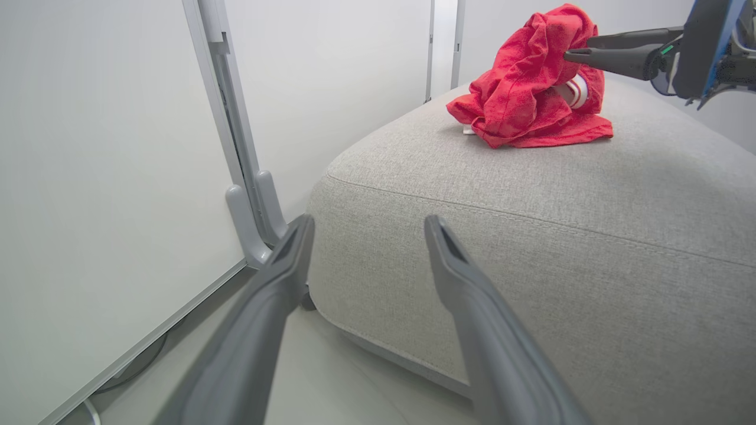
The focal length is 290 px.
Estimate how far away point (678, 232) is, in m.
0.21
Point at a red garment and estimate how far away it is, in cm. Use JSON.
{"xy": [525, 88], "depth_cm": 29.6}
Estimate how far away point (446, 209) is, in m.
0.28
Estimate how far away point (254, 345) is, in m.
0.06
